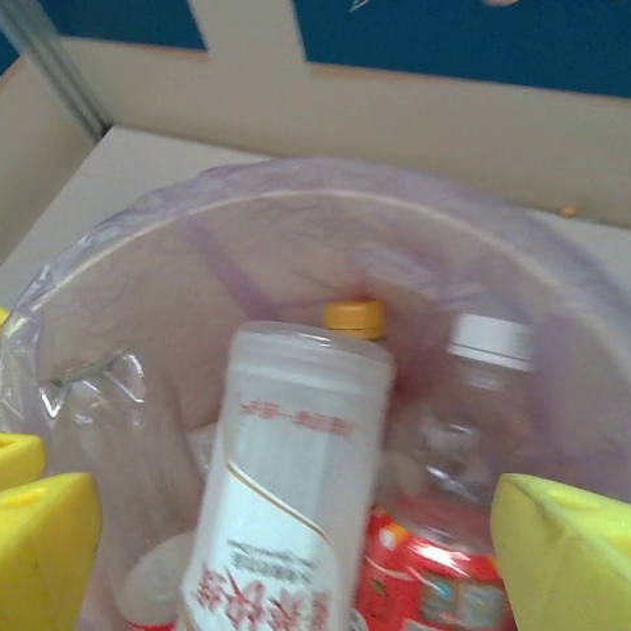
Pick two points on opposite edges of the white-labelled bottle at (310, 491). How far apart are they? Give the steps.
True span ≈ 6.2 cm
Edge pixels: (210, 471), (370, 503)
Span in the image = sqrt((370 - 210)^2 + (503 - 471)^2) = 163 px
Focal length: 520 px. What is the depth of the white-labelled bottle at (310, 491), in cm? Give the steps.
Distance from the camera = focal length * true span / span in the image = 520 * 6.2 / 163 = 19.8 cm
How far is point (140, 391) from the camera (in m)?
0.210
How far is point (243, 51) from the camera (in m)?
0.553
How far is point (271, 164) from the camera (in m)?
0.220
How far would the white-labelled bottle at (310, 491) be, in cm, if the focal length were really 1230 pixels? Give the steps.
Distance from the camera = focal length * true span / span in the image = 1230 * 6.2 / 163 = 46.8 cm
